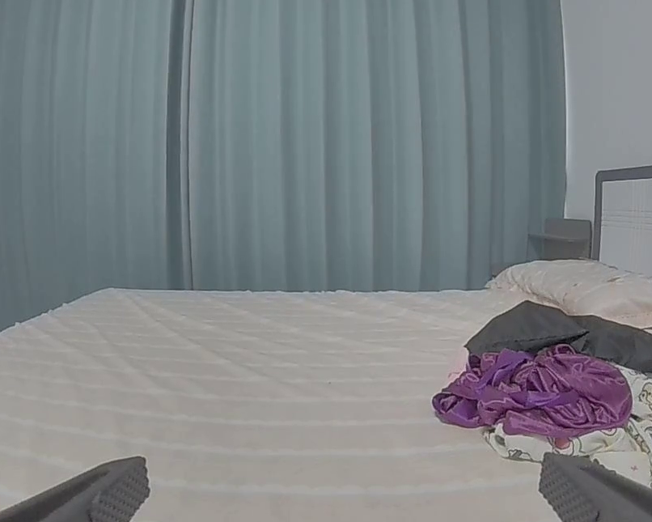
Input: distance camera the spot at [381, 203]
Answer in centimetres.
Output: 176.7 cm
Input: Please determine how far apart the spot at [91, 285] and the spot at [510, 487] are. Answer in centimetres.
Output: 192.8 cm
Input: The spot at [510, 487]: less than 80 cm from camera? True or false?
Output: true
